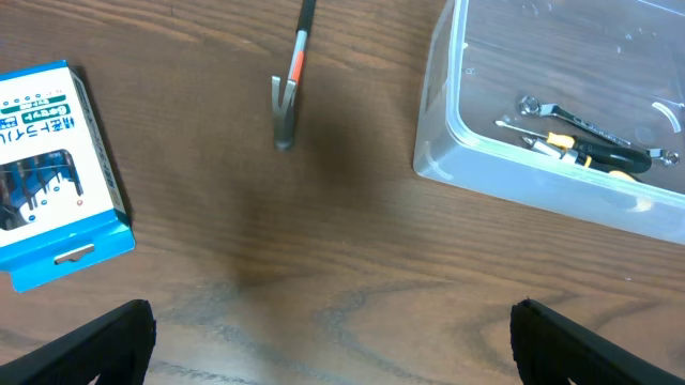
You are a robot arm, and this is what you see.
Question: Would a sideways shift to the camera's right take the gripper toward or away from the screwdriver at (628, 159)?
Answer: toward

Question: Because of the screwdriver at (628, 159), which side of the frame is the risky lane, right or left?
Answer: right

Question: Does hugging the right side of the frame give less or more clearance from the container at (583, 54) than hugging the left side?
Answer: less

